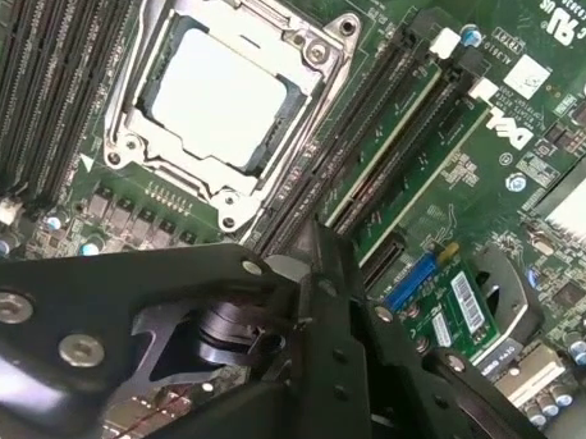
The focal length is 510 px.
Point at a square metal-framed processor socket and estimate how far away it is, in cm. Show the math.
Location: (228, 82)
Opposite edges: (121, 66), (312, 130)
Span in pixels = sqrt((312 - 121)^2 + (130 - 66)^2) = 201 px
Real span ≈ 7.8 cm
Depth = focal length * real span / span in pixels = 510 * 7.8 / 201 = 19.8 cm
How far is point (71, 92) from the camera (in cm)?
20.3
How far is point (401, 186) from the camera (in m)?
0.208
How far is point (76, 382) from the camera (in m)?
0.070
